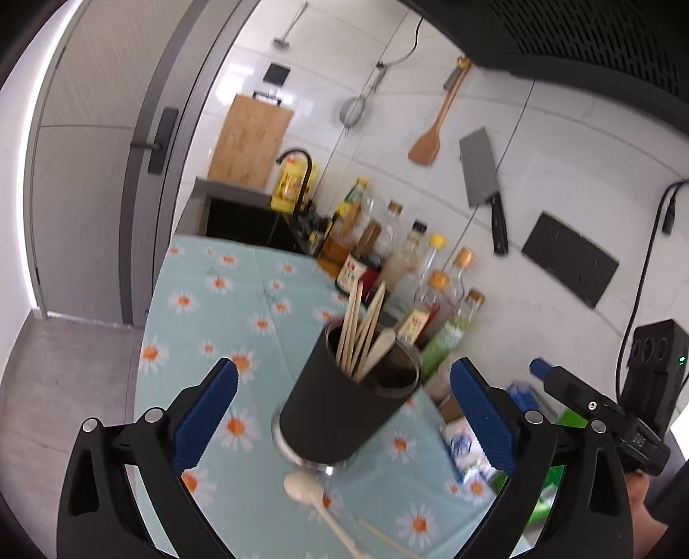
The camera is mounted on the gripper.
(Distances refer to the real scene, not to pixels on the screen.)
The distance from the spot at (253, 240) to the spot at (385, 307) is 712 mm.
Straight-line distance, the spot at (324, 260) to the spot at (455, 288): 396 mm.
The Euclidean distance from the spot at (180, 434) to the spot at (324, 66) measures 1202 mm.
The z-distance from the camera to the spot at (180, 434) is 59 mm.
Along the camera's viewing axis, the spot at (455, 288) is 457 mm out.
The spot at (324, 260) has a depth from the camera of 745 mm.
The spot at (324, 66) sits 803 mm from the camera.
